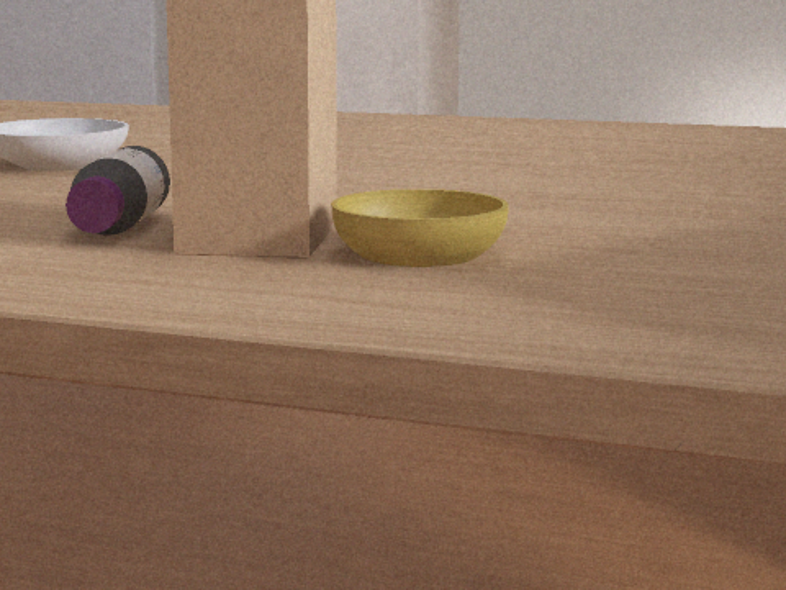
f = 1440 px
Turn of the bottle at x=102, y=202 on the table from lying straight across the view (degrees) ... 85 degrees
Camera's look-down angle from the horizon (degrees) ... 14 degrees
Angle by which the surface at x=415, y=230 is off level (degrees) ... 82 degrees
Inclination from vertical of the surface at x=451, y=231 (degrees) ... 10 degrees
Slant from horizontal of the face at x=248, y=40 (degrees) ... 90 degrees
